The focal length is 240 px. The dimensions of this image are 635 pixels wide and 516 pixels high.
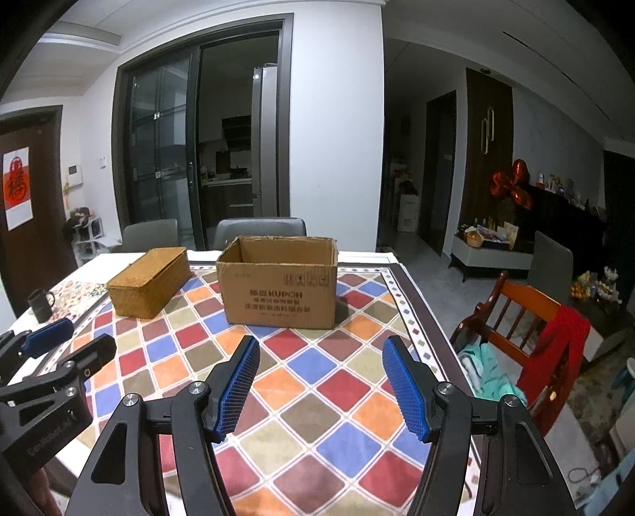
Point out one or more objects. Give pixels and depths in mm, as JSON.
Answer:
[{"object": "wooden chair", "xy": [529, 299], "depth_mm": 513}, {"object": "woven wicker basket", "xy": [149, 282], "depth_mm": 482}, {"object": "open brown cardboard box", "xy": [280, 284], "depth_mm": 447}]

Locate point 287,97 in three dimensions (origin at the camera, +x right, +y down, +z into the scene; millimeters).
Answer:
(-211, -1095, 1234)

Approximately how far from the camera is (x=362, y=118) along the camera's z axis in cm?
129.7

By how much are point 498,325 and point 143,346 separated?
0.952m

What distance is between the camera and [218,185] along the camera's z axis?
3291 millimetres

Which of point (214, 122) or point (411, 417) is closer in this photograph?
point (411, 417)

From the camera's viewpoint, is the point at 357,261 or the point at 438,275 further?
the point at 438,275

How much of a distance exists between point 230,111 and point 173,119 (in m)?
2.066

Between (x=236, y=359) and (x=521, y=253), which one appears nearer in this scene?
(x=236, y=359)

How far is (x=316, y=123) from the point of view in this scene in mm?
1313

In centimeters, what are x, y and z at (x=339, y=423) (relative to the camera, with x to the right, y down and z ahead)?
(2.6, 21.6, 30.5)

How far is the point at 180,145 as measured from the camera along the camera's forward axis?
4.735 ft

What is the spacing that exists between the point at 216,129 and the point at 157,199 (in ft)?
7.165

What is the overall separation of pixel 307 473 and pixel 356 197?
1.520m

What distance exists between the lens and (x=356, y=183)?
1.492 metres

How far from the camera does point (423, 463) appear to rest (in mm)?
233

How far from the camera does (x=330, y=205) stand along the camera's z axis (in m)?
1.558

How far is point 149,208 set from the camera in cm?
165.4
